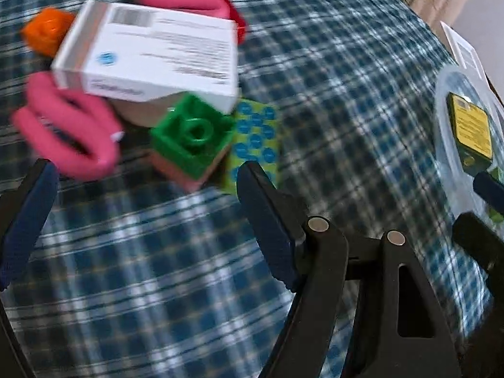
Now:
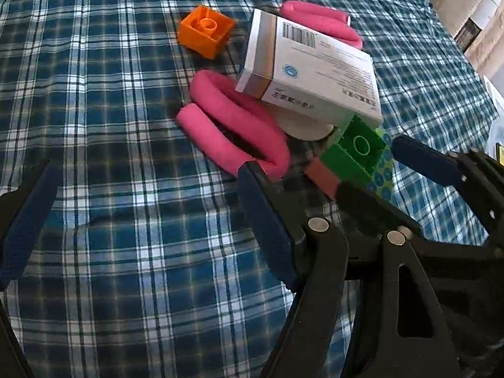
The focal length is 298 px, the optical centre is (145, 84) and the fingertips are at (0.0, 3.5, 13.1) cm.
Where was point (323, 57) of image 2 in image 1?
[157, 35]
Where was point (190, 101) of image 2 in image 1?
[24, 105]
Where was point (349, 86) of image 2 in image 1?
[188, 62]
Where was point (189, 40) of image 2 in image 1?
[35, 45]
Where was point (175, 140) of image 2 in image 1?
[18, 143]
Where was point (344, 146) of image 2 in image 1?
[167, 133]
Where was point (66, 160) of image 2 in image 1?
out of view
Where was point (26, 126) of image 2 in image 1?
out of view
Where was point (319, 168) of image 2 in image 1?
[159, 158]
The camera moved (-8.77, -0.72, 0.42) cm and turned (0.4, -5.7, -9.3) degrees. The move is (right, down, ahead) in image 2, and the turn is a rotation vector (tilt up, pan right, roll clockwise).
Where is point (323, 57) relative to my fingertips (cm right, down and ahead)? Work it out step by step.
Match in image 1: (157, 35)
Lens distortion: too large to triangulate
Estimated depth ≈ 17.0 cm
Right of the camera ≈ 11.6 cm
Down from the camera ≈ -1.7 cm
From the fingertips = (right, down, depth) - fingertips = (11.6, -1.7, 17.0) - (0.0, 3.5, 13.1) = (11.6, -5.2, 3.9) cm
Between the fingers? no
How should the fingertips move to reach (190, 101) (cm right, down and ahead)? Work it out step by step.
Match in image 1: (24, 105)
Lens distortion: small
Corrected for the turn = (24, 105) rotated by (-0.4, 5.7, 9.3) degrees = (55, 90)
Shift in x = 55 - 190 = -135 px
Pixels from centre = 55 - 145 = -90 px
Depth = (focal length × move right - pixels from centre × move ahead) / shift = (298 × (-8.77) - (-90) × 0.42) / (-135) = (-2613.46 - (-37.8)) / (-135) = -2575.66 / (-135) = 19.1 cm
Right of the camera = (x - centre x) × depth / focal length = (190 - 145) × 19.1 / 298 = 2.9 cm
Down from the camera = (y - centre y) × depth / focal length = (101 - 84) × 19.1 / 298 = 1.1 cm
From the fingertips = (right, down, depth) - fingertips = (2.9, 1.1, 19.1) - (0.0, 3.5, 13.1) = (2.9, -2.4, 6.0) cm
Between the fingers? no
